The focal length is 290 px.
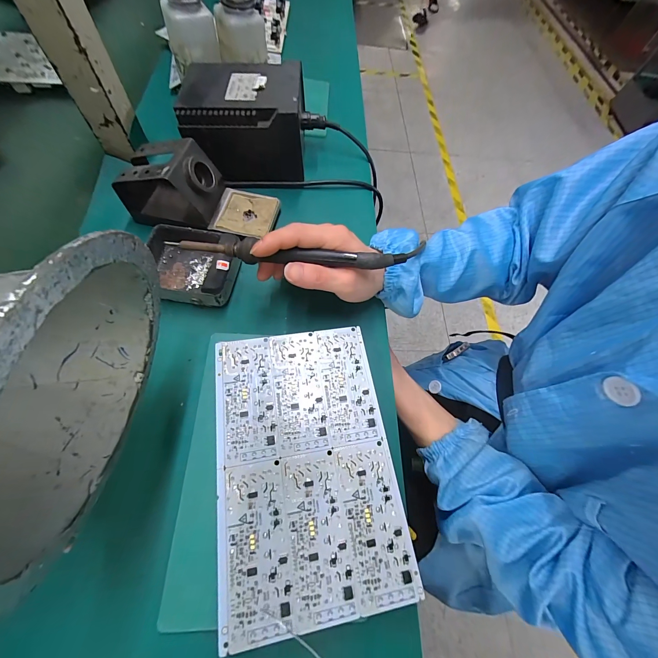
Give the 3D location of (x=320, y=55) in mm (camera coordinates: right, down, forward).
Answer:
(-23, -746, 789)

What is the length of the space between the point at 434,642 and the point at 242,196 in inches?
46.76

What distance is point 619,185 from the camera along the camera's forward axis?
23.7 centimetres

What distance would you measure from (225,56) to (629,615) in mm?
677

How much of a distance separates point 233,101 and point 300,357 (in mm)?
295

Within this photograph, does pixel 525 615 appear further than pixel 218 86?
No

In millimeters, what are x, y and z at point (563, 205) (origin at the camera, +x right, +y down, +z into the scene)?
(233, -123, 286)

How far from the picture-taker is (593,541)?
0.727 feet

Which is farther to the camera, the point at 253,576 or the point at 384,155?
the point at 384,155

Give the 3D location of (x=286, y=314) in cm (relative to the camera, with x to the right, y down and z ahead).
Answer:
(-4.6, -1.6, 31.2)

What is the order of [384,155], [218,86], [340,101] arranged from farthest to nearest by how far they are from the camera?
[384,155]
[340,101]
[218,86]

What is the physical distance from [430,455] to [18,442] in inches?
13.11

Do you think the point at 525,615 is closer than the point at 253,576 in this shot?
No

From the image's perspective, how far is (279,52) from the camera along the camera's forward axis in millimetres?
522

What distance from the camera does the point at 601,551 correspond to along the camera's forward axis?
21.4cm

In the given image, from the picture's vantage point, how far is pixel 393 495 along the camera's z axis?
0.224m

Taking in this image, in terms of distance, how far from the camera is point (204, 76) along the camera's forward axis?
342 millimetres

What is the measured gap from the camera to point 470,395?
0.403 m

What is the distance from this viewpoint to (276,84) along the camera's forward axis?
0.338 meters

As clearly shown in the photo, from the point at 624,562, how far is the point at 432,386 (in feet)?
0.821

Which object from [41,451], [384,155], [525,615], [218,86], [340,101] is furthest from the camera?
[384,155]

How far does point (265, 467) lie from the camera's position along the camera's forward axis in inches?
8.85

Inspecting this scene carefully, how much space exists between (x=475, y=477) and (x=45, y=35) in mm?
579
